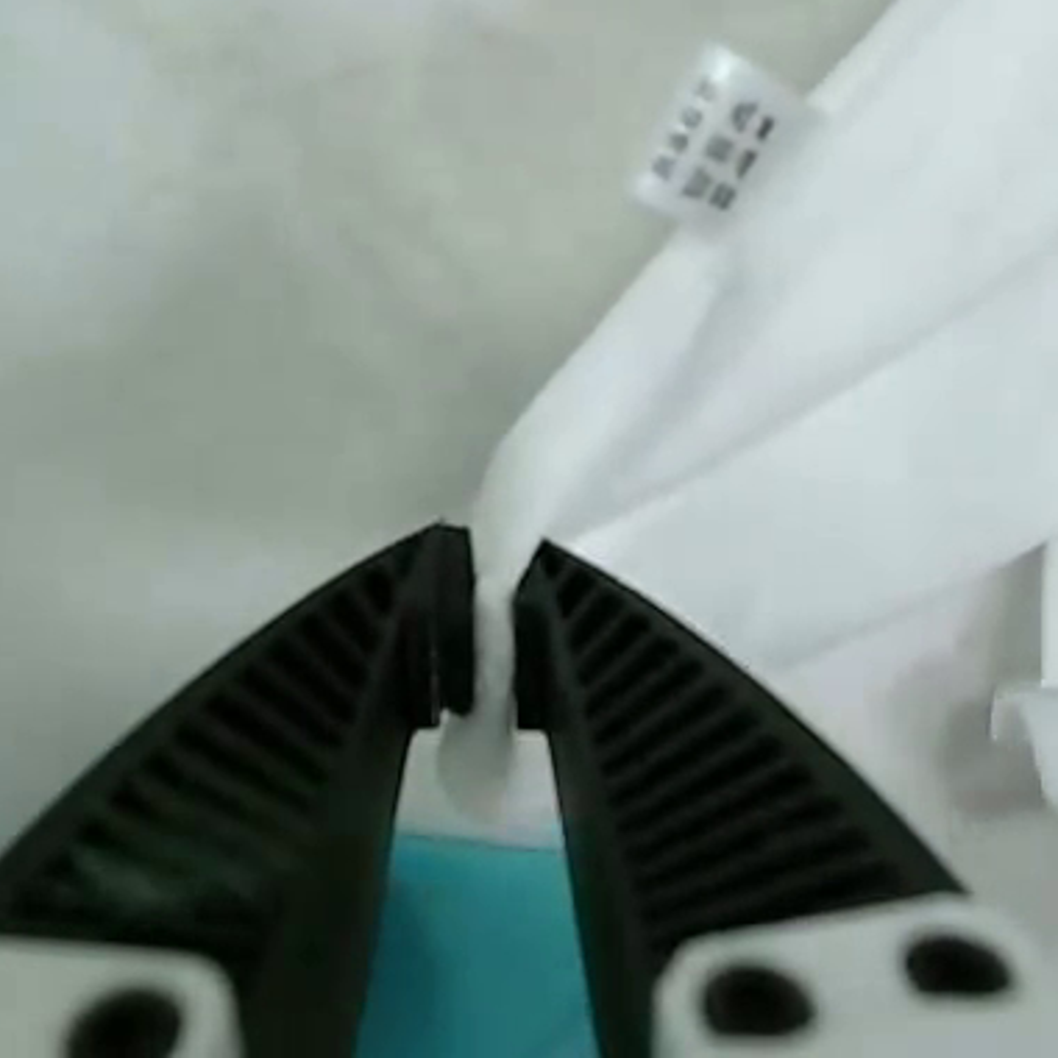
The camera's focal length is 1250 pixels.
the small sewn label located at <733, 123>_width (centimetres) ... 1.4
